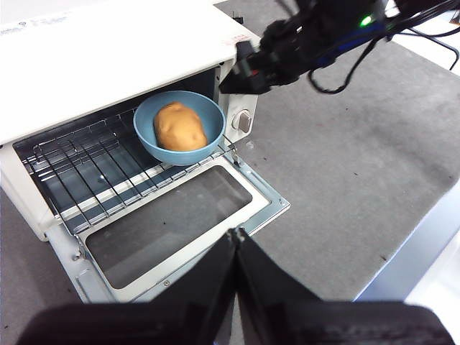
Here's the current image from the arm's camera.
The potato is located 34.0 cm from the end effector's fingertips.
